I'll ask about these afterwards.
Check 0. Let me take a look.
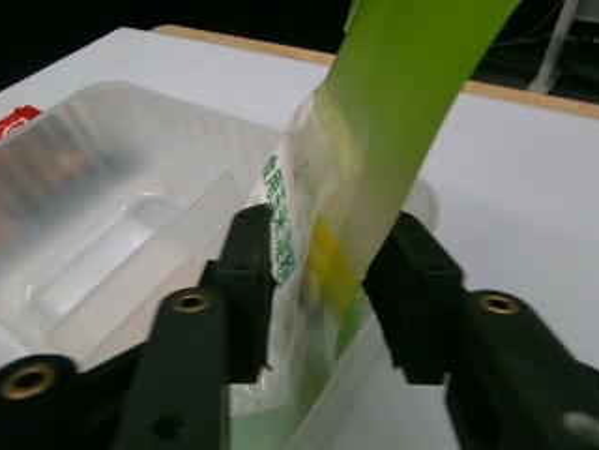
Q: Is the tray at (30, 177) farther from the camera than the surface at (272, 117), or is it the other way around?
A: surface at (272, 117)
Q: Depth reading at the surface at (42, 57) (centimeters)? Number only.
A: 98.9
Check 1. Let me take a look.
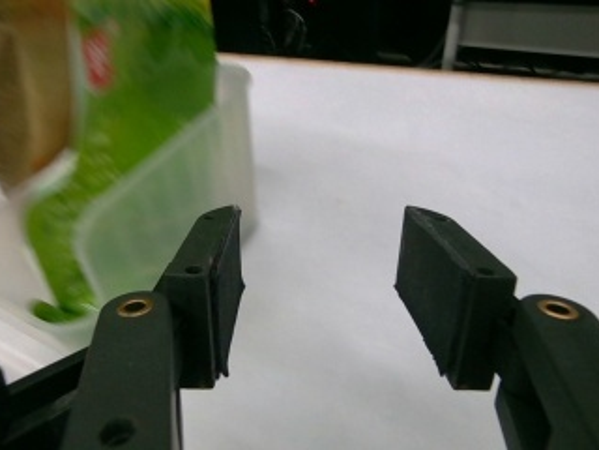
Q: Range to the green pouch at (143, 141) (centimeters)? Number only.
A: 14.8
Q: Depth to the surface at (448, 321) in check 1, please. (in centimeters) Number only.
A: 8.0
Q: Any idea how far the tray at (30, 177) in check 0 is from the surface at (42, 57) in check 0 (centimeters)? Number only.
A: 96.6
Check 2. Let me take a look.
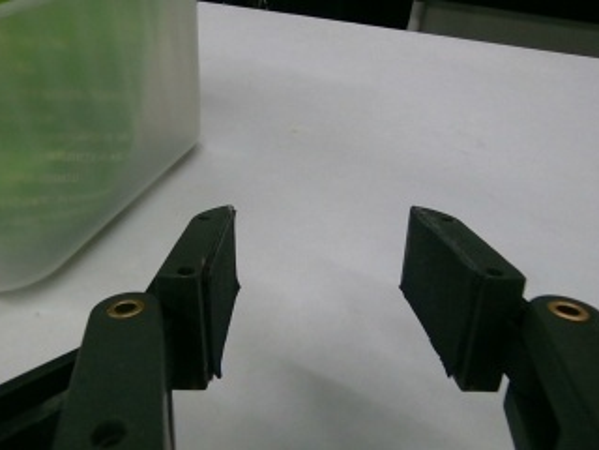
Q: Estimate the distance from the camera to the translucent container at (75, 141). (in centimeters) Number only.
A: 13.5
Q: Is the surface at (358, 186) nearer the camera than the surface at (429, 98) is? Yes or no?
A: yes
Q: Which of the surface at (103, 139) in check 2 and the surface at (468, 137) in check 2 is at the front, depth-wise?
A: surface at (103, 139) in check 2
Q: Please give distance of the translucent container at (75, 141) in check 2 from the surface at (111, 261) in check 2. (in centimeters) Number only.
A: 5.0
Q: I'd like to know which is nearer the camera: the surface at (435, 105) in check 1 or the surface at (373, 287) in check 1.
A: surface at (373, 287) in check 1
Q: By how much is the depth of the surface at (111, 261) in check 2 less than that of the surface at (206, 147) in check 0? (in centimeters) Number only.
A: 7.9
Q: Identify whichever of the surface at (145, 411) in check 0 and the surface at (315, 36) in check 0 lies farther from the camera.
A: surface at (315, 36) in check 0
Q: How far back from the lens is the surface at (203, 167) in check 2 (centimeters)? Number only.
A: 20.6
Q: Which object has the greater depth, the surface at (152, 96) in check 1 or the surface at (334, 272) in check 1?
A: surface at (334, 272) in check 1
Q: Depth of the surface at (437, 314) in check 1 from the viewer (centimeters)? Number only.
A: 8.5
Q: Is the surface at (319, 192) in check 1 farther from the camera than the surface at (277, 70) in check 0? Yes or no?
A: no
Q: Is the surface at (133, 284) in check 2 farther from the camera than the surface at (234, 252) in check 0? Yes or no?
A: yes
